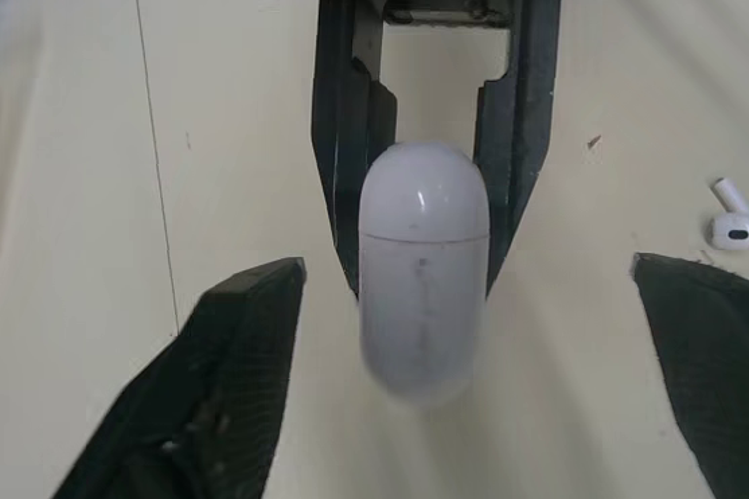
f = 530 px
(1) Should a gripper that must stay clear of the rounded lid at [425, 191] avoid moving left from the earbud at [736, 229], as seen by the camera?
Solution: yes
(2) Of the statements the rounded lid at [425, 191] is nearer or the earbud at [736, 229] is nearer, regarding closeness to the lens, which one is an error?
Solution: the earbud is nearer
(3) Which would a lidar pulse from the camera bounce back from sooner: the earbud at [736, 229] or the rounded lid at [425, 191]?
Solution: the rounded lid
(4) Rotate the picture so its left edge becomes the top. Is the rounded lid at [425, 191] now below or above the earbud at [736, 229]?
Solution: above
